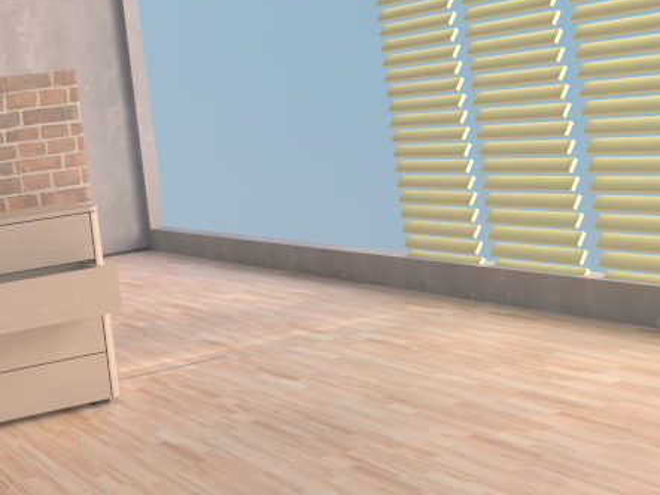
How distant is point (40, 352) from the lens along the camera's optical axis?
400 centimetres

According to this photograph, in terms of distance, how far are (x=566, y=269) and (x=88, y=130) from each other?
4.30 metres

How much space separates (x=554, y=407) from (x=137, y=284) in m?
3.74

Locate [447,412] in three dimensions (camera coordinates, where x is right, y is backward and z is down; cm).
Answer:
(31, -356, 43)

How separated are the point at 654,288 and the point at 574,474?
4.94 ft

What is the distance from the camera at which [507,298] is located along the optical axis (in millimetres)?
5023

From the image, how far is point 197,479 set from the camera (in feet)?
10.5

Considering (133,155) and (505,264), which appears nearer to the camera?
(505,264)

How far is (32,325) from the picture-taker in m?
3.77

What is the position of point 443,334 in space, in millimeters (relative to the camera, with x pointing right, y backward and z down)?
(388, -4607, 296)

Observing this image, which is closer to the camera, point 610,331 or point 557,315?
point 610,331

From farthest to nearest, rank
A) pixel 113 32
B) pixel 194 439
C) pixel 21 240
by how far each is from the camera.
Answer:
pixel 113 32 → pixel 21 240 → pixel 194 439

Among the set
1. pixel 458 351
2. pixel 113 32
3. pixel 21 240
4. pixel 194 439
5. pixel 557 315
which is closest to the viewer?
pixel 194 439

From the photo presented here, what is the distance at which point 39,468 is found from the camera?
11.3 feet

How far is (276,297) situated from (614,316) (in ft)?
6.00

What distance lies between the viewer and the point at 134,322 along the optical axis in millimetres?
5630

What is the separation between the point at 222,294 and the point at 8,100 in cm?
201

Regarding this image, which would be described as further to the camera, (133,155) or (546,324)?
(133,155)

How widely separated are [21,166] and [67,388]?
2.68 feet

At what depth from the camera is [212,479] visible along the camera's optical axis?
10.5 feet

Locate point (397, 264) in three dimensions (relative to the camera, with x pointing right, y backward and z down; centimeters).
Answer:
(29, -571, 7)

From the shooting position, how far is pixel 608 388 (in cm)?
362

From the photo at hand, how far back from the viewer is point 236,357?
463cm
